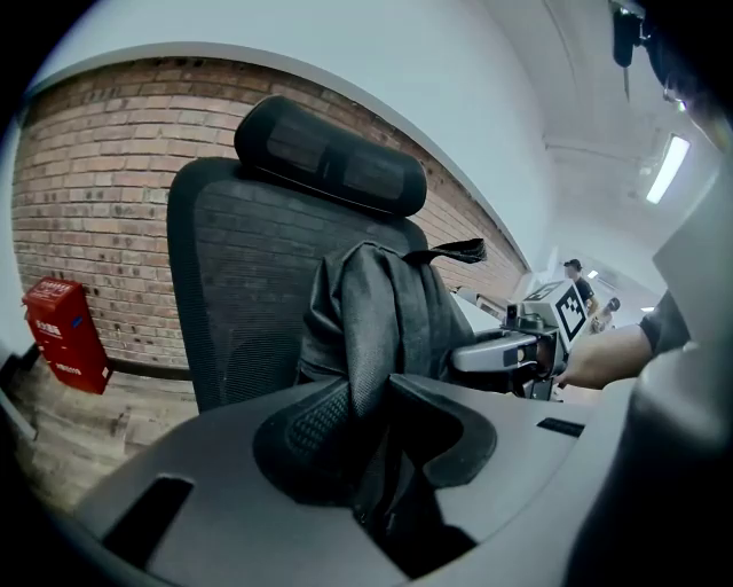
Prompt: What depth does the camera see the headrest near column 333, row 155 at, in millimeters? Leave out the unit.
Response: 251

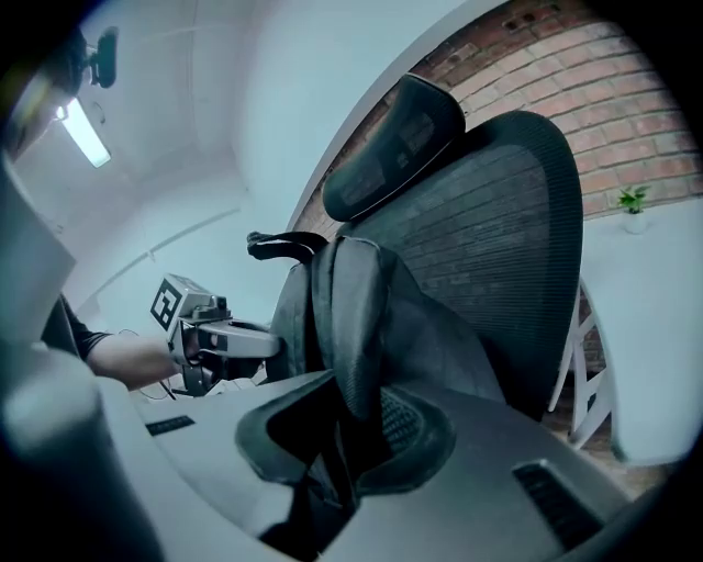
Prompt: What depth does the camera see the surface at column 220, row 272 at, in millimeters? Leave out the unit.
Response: 1529

